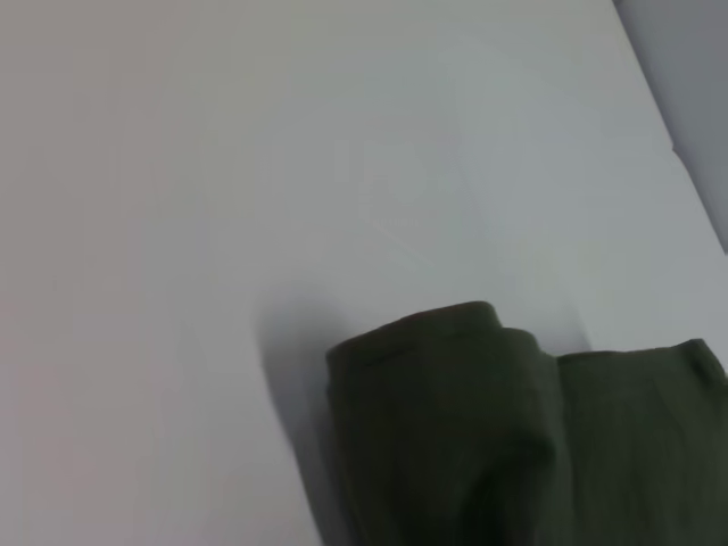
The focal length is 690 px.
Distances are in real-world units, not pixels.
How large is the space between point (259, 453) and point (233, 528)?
0.023 m

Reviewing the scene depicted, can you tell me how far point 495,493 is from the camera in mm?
189

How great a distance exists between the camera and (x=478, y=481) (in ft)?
0.623

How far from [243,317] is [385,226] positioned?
0.093 meters

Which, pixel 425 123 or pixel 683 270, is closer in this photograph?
pixel 425 123

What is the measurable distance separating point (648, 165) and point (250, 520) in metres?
0.561

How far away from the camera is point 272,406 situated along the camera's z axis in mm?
205

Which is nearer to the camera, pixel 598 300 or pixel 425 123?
pixel 425 123

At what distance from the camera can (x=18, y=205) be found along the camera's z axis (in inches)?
6.81

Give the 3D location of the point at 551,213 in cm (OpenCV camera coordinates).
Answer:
(11.8, -3.9, 42.0)

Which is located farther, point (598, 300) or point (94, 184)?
point (598, 300)

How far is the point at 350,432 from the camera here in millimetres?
208

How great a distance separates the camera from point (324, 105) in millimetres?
288

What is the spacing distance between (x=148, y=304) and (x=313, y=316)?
0.061 meters

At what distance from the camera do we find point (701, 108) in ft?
2.441

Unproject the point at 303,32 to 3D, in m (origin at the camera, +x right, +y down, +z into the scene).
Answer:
(-0.023, -0.105, 0.298)

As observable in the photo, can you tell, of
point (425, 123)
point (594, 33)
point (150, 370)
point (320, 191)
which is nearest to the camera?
point (150, 370)

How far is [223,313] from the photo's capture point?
0.674 ft

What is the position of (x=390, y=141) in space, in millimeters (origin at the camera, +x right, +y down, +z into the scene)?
(16, -62, 315)

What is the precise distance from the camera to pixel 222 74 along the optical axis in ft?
0.815

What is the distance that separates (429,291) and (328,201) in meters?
0.060

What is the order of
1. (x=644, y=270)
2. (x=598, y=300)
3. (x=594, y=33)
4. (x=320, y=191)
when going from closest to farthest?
1. (x=320, y=191)
2. (x=598, y=300)
3. (x=644, y=270)
4. (x=594, y=33)
